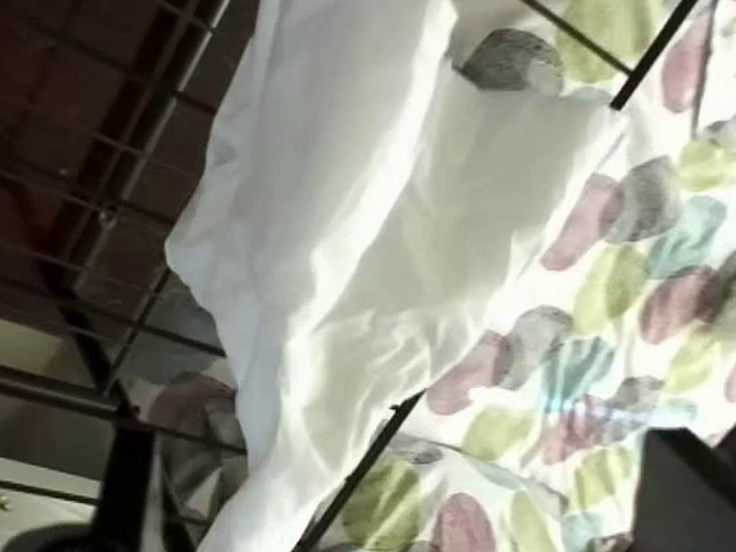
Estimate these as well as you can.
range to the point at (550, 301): 1.43 m
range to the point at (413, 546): 1.24 m
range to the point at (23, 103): 0.53 m
